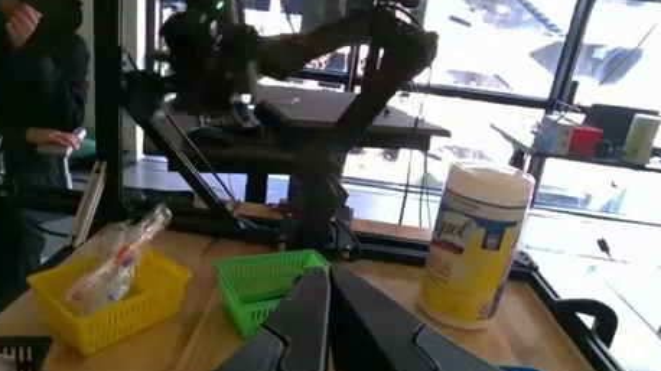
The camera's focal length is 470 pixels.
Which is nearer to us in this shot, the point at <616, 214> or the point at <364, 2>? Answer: The point at <364, 2>.
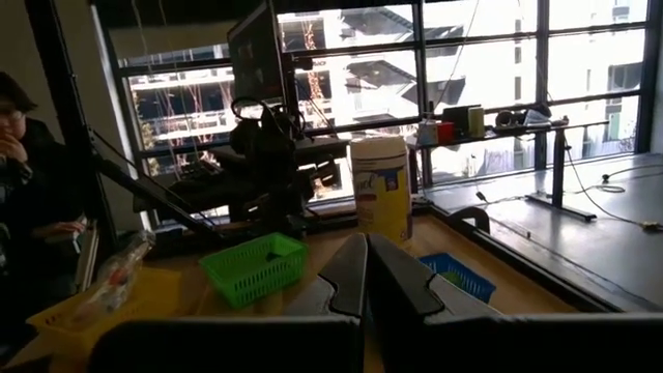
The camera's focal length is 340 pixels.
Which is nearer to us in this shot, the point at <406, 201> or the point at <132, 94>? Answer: The point at <406, 201>.
